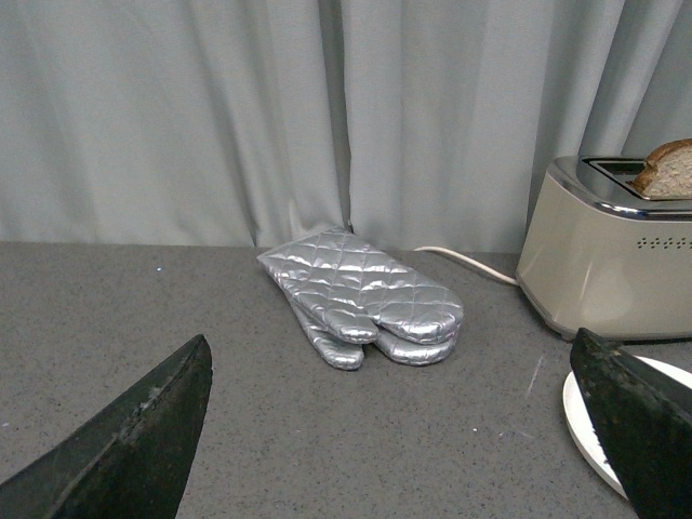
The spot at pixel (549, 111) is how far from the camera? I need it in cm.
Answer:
57.6cm
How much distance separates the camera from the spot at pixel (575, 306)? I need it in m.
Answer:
0.491m
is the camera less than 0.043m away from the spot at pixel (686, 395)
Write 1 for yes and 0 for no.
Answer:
0
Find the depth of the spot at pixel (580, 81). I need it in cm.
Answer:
54.1cm
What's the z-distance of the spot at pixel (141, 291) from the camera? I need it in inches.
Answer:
23.0in
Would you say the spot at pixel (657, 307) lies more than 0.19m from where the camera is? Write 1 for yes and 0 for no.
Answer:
1
